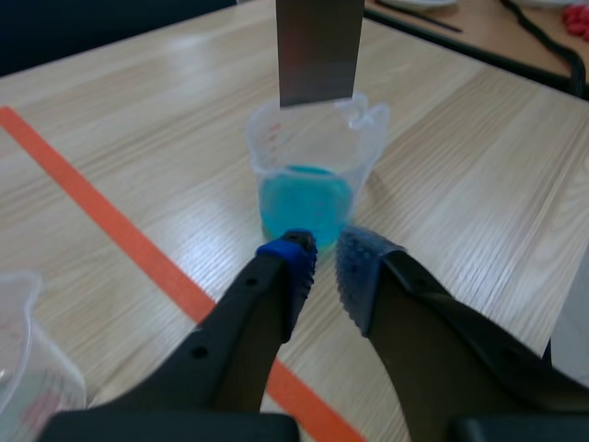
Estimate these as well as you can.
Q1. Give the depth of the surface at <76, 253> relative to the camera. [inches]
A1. About 10.8 in.

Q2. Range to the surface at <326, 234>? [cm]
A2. About 27.8 cm.

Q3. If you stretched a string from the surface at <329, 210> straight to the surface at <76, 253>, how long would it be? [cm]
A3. About 19.5 cm.

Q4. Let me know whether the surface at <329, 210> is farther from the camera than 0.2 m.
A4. Yes.

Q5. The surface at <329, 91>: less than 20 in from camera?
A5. Yes.

